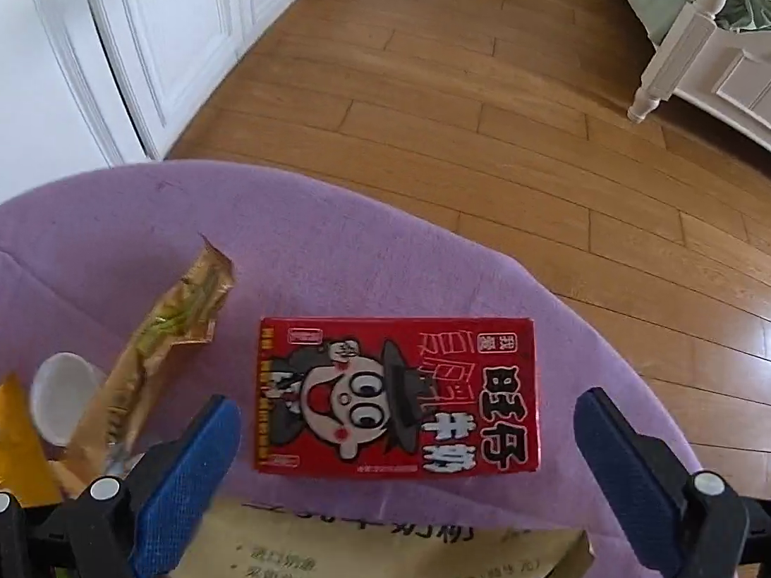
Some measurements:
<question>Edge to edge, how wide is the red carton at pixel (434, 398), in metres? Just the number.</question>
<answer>0.047</answer>
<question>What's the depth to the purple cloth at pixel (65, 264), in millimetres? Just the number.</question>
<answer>149</answer>
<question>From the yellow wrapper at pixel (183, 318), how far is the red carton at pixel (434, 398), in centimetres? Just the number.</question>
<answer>9.3</answer>
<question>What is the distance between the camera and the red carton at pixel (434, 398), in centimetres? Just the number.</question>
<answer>12.3</answer>
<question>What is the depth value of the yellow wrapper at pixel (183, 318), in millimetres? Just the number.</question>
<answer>142</answer>
